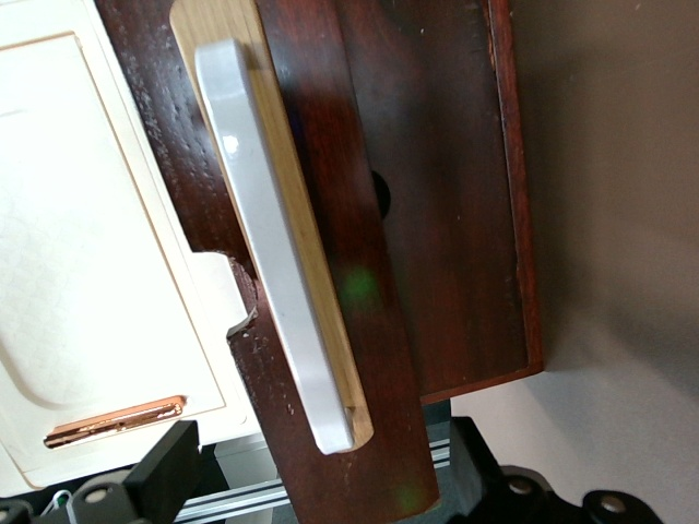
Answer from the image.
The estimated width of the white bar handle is 1.5cm.
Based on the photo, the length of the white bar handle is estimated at 15.9cm.
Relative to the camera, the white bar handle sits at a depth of 12.7cm.
